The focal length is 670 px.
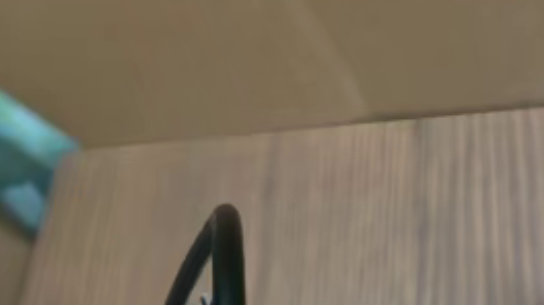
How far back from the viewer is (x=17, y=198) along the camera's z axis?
1.478 ft

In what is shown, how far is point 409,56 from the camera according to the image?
33.2cm

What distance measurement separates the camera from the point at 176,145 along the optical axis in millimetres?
438

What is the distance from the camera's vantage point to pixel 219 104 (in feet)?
1.28

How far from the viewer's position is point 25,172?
1.514 feet

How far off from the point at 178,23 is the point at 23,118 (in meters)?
0.17

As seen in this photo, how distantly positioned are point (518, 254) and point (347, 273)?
0.08m

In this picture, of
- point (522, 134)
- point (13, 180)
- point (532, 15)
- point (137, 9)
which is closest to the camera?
point (532, 15)

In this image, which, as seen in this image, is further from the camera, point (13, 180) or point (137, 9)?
point (13, 180)

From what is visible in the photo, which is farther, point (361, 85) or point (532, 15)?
point (361, 85)

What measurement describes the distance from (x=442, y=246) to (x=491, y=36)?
0.11 m

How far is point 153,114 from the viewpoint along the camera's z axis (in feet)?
1.35

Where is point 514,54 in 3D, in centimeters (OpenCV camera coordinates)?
(11.6, -4.7, 32.2)

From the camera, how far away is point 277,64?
1.150ft

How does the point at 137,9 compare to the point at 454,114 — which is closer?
the point at 137,9

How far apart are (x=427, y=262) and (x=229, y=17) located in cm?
15.6

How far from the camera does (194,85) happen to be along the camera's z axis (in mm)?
376

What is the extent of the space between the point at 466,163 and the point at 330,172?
0.07 meters

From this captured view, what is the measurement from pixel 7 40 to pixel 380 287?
23.5 centimetres

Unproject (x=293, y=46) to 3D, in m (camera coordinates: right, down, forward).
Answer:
(0.011, -0.054, 0.333)

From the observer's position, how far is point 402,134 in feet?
1.23

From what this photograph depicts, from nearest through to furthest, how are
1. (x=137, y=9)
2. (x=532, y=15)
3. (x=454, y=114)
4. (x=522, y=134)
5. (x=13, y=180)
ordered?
(x=532, y=15), (x=137, y=9), (x=522, y=134), (x=454, y=114), (x=13, y=180)

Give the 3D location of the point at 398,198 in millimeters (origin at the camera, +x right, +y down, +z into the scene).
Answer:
(67, 24, 360)
